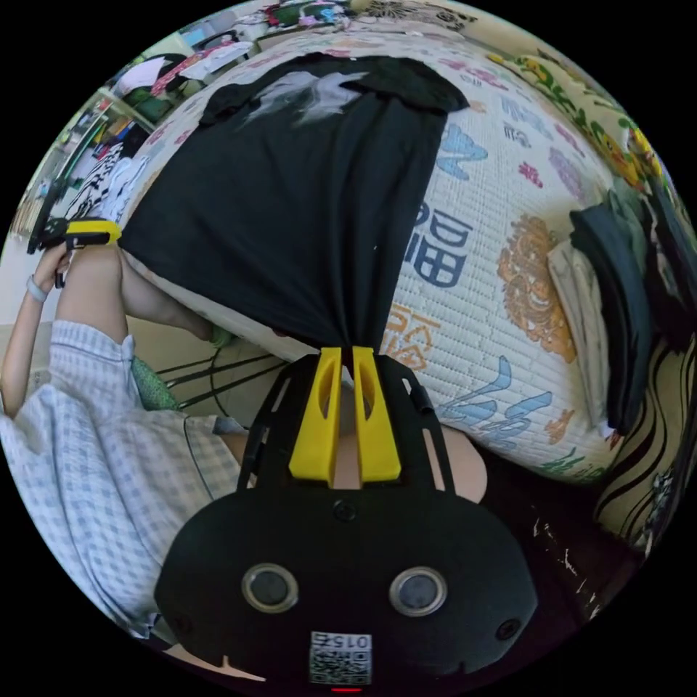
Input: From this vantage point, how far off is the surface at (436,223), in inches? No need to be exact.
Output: 7
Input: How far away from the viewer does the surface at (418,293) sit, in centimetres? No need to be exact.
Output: 20
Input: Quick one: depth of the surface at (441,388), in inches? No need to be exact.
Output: 8
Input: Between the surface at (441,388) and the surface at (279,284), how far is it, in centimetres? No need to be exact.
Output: 21
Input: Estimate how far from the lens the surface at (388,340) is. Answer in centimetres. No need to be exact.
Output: 20
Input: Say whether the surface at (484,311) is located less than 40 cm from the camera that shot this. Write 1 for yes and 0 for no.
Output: 1
